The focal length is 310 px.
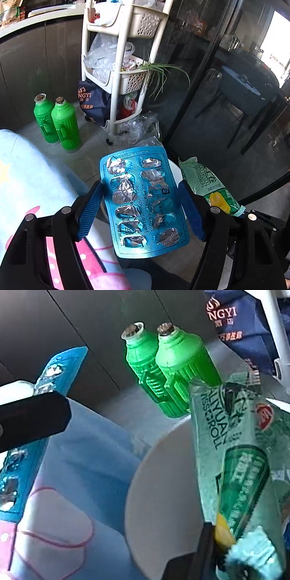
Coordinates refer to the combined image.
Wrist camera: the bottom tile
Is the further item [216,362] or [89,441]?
[216,362]

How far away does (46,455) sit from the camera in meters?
0.256

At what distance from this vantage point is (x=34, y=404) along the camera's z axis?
129mm

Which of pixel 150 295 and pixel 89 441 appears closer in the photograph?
pixel 89 441

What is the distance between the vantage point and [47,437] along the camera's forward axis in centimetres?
13.6

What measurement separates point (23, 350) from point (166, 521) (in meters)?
0.975

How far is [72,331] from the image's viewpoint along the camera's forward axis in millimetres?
1065

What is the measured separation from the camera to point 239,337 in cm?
75.2

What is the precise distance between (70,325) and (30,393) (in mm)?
780

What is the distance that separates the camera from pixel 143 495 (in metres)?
0.310

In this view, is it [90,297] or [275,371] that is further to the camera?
[90,297]

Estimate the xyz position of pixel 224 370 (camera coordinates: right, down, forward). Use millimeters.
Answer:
(277, -231, 1072)

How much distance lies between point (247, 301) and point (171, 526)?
0.600 metres

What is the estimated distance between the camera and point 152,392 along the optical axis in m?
0.912

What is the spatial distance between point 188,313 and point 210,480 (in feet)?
3.538

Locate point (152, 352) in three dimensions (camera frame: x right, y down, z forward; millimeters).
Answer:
(14, -231, 860)

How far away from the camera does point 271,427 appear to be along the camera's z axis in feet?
0.405
